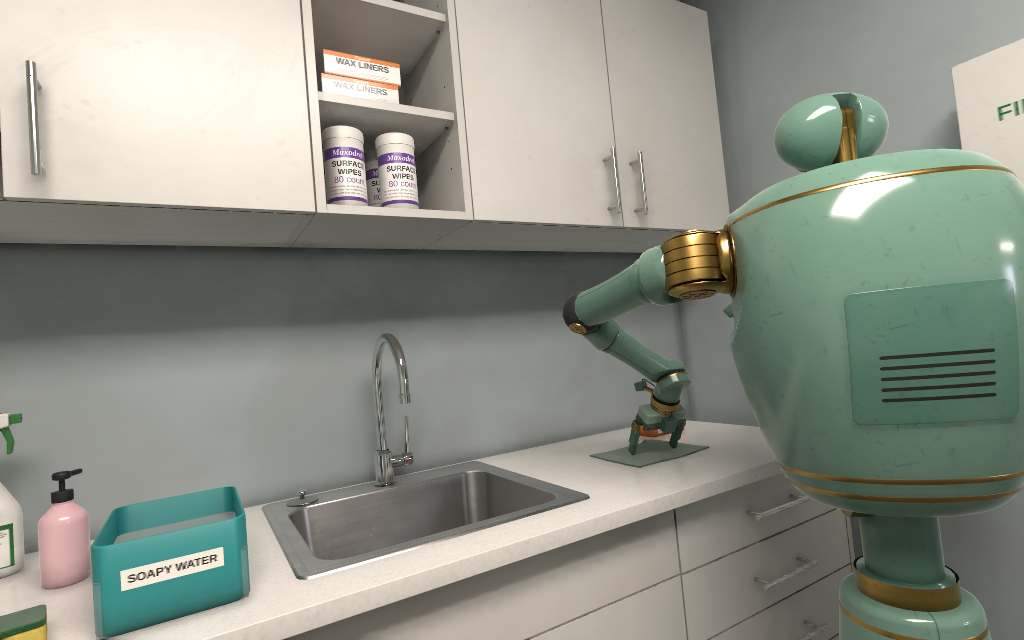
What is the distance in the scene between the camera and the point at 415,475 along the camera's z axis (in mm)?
1354

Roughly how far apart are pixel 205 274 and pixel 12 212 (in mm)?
368

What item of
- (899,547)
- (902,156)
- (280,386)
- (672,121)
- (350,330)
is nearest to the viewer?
(902,156)

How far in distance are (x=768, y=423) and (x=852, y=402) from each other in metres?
0.141

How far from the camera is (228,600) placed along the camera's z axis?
0.704 meters

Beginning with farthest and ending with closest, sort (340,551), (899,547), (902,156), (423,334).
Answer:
(423,334) → (340,551) → (899,547) → (902,156)

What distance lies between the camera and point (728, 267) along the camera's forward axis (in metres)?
0.847

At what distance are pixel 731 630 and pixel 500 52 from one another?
1376 mm

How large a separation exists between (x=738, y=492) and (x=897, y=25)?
3.946 ft

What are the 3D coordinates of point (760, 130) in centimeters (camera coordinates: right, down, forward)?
(76.4, -58.3, 164.6)

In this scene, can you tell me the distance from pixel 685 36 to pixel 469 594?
1603 millimetres

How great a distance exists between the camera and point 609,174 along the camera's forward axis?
4.590 feet

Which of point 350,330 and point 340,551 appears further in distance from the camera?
point 350,330

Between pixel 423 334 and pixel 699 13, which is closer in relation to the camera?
pixel 423 334

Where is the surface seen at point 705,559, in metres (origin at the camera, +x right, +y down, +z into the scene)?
(0.398, 0.493, 1.102)

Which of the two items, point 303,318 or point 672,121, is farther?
point 672,121

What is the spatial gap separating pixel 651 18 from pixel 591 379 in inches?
42.64

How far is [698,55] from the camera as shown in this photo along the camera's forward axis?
1628 millimetres

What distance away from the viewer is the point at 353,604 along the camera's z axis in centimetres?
70.7

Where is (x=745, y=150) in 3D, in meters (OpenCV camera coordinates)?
(0.738, -0.536, 1.693)

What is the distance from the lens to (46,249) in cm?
106.1

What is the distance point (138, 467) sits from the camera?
110.5 cm

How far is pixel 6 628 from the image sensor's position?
24.54 inches
